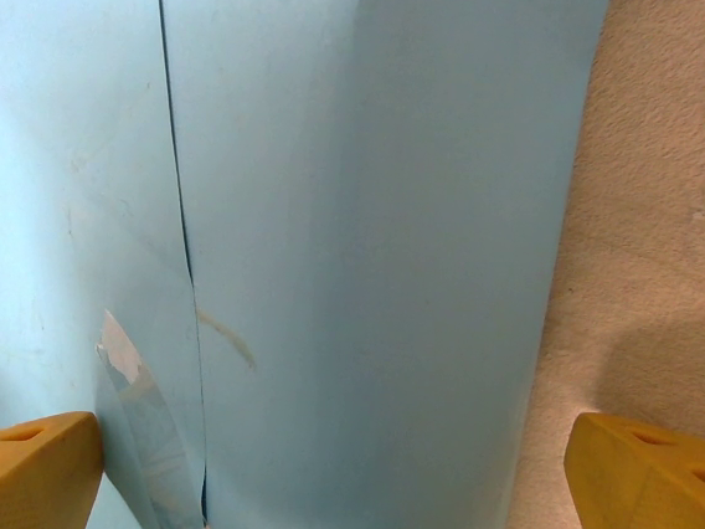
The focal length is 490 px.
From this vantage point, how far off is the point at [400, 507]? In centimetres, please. Roughly 10.2 cm
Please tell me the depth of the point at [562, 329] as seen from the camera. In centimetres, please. Roughly 10.5 cm
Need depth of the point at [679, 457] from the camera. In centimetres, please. Roughly 7.5 cm
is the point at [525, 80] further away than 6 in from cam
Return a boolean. False
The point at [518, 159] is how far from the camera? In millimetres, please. Roughly 90 mm
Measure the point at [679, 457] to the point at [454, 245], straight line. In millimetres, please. Roughly 47 mm
